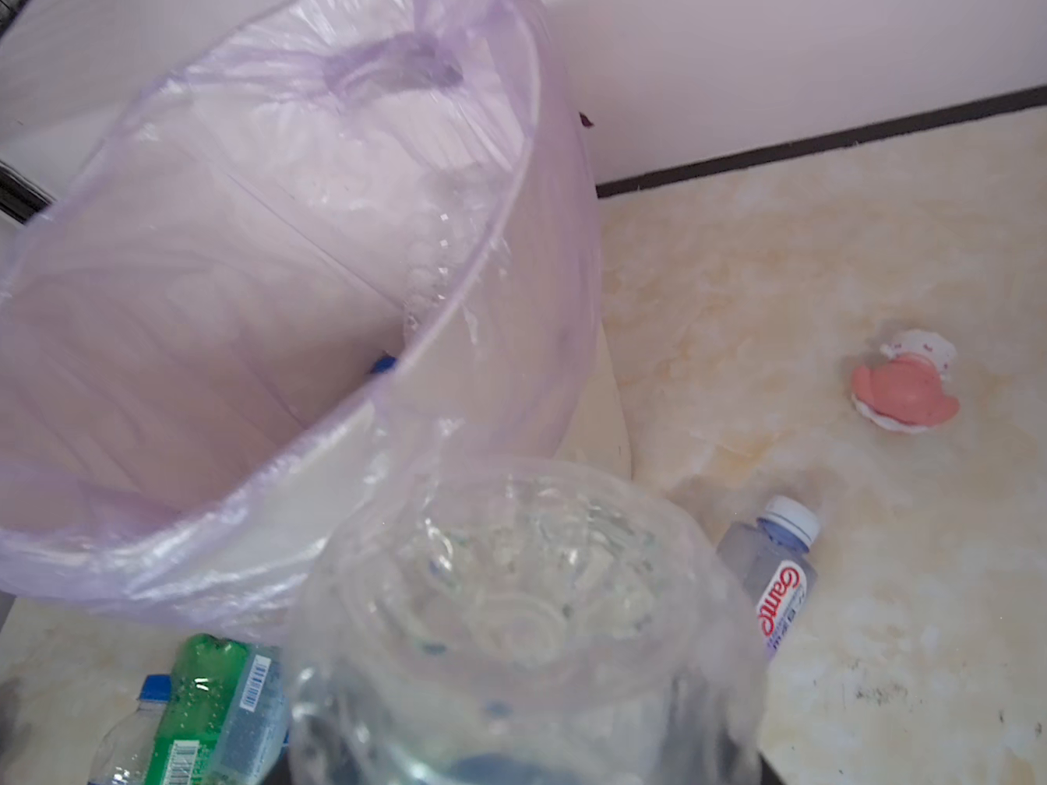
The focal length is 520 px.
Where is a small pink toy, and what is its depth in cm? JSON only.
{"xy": [899, 396], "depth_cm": 34.3}
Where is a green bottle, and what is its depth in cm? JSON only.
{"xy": [208, 662], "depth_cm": 41.6}
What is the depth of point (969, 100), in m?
0.470
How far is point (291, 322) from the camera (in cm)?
37.2
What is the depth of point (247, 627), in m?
0.178
